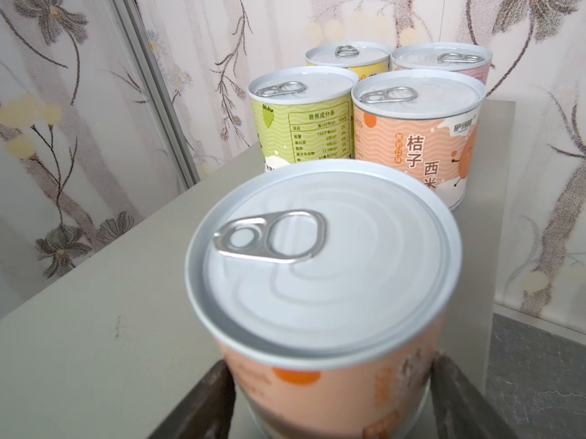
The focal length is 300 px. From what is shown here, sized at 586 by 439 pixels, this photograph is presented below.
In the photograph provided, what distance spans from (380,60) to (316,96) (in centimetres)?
8.5

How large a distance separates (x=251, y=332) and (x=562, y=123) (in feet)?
1.513

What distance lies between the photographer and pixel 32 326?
161 millimetres

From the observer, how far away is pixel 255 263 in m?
0.083

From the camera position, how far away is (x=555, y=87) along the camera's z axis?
32.0 cm

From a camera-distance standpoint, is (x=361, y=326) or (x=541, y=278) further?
(x=541, y=278)

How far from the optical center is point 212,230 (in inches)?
3.76

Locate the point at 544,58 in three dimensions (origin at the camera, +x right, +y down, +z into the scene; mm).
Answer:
(300, -179, 312)

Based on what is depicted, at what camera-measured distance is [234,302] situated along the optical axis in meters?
0.075

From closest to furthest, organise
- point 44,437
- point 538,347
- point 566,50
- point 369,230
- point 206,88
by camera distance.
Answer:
point 369,230
point 44,437
point 566,50
point 538,347
point 206,88

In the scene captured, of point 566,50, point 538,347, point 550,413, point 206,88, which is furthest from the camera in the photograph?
point 206,88

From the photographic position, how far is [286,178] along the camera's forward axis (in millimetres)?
111

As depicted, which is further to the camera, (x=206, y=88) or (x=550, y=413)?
(x=206, y=88)

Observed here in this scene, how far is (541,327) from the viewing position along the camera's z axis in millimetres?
464

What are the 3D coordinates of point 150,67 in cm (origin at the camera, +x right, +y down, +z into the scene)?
(-30.5, -31.2, 68.6)

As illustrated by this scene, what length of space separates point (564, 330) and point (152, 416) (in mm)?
611

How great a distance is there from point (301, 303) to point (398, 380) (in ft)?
0.094

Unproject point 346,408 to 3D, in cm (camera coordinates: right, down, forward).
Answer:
(1.3, 4.2, 7.2)

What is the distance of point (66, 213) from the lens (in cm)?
66.4

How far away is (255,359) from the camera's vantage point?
66 mm

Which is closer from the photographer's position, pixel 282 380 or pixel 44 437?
pixel 282 380

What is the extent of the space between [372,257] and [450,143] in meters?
0.103
